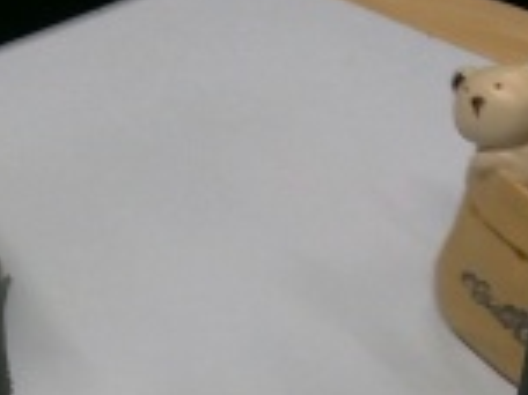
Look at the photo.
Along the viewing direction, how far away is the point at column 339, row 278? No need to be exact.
About 31 cm.
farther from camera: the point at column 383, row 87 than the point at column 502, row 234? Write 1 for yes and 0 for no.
1
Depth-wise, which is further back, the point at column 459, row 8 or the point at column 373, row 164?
The point at column 459, row 8.
